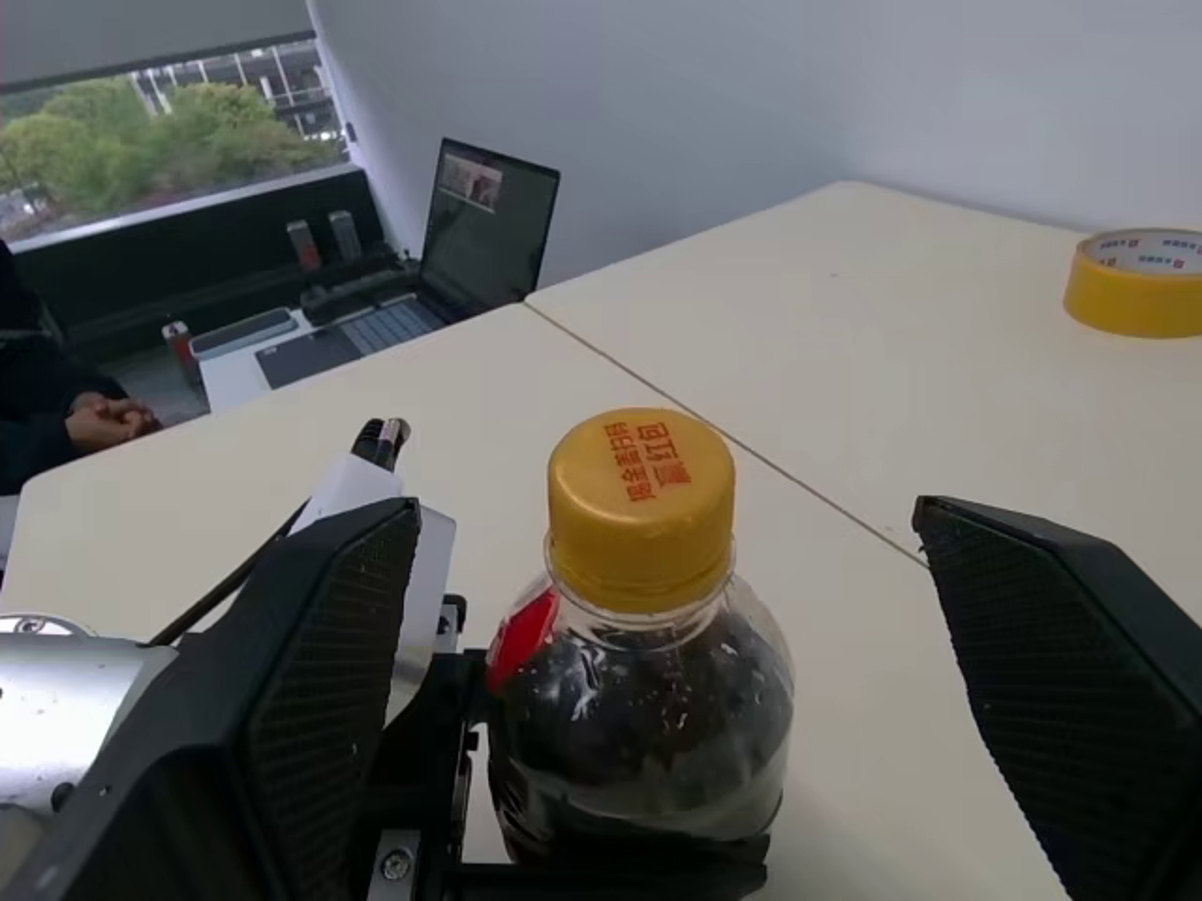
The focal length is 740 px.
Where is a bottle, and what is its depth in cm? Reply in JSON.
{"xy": [641, 667], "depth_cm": 12.8}
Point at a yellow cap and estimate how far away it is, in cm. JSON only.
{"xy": [641, 479], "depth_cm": 10.7}
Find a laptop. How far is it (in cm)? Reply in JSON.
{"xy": [494, 198], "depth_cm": 92.0}
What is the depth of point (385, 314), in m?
1.043
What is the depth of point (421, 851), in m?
0.147
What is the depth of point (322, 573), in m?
0.073
